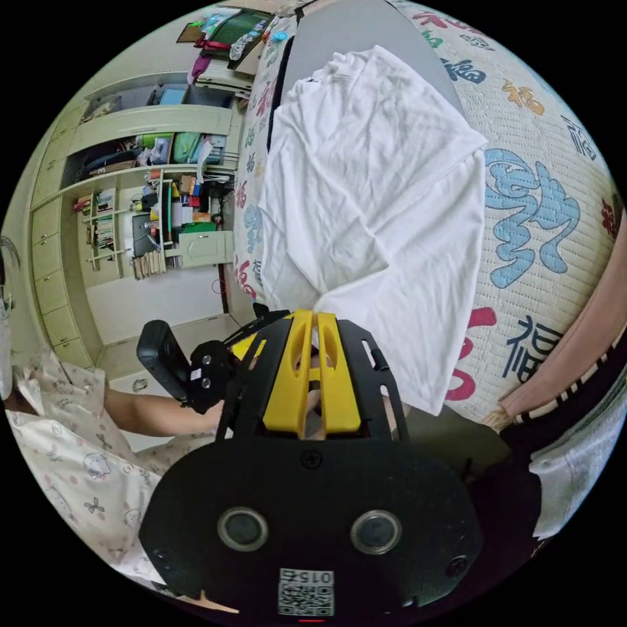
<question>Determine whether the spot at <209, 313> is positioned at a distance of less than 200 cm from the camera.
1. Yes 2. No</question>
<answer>2. No</answer>
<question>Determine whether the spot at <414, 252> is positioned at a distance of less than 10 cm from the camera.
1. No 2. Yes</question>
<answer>1. No</answer>
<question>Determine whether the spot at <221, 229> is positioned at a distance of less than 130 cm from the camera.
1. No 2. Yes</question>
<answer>1. No</answer>
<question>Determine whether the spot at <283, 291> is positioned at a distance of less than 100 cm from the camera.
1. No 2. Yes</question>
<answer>2. Yes</answer>
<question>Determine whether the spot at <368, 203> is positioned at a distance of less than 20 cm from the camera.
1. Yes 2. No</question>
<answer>2. No</answer>
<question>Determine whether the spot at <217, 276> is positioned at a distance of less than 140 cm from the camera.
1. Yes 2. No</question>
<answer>2. No</answer>
